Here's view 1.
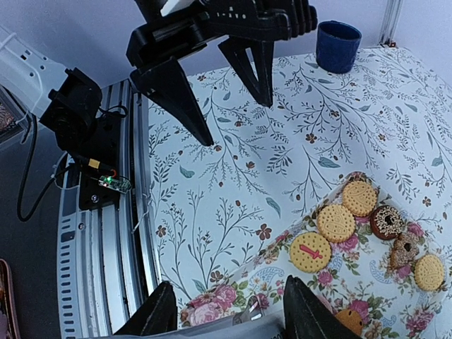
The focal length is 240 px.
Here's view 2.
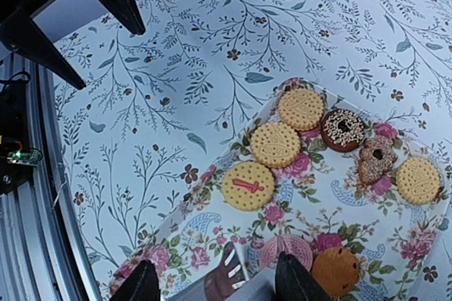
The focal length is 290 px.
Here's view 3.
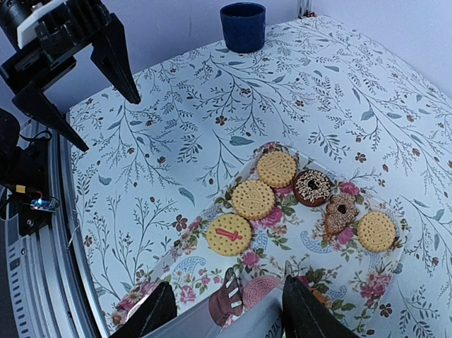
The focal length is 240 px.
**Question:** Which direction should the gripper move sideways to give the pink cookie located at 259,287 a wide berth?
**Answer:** Left

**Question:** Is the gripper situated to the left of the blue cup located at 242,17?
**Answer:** Yes

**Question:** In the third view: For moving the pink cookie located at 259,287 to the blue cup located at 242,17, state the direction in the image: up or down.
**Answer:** Up

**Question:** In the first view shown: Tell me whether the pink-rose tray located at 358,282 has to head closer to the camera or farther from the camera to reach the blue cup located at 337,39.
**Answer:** Farther

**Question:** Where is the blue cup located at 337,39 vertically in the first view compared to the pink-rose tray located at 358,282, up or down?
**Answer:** Up

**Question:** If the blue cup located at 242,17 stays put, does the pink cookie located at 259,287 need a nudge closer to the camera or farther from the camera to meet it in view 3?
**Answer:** Farther

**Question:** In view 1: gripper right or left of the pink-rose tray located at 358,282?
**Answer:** Left

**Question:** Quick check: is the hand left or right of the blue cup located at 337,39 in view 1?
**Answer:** Left

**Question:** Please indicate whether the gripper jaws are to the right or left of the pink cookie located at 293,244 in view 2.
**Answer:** Left

